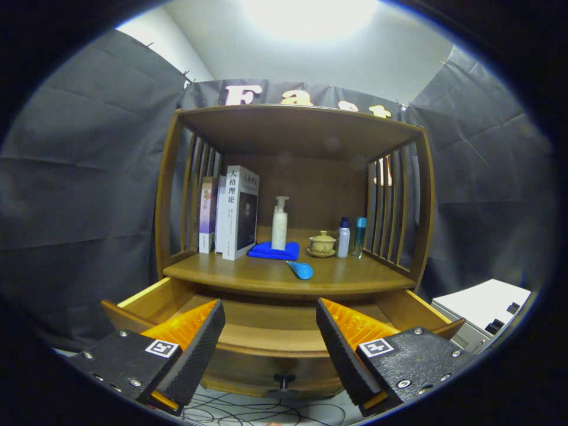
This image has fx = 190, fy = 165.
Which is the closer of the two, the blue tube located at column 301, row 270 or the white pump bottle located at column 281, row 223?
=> the blue tube
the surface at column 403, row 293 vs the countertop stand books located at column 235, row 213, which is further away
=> the countertop stand books located at column 235, row 213
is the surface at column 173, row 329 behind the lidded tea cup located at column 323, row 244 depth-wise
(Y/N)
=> N
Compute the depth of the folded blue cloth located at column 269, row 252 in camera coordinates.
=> 512 millimetres
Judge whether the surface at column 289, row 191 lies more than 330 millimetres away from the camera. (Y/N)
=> Y
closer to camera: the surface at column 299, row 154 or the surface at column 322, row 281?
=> the surface at column 322, row 281
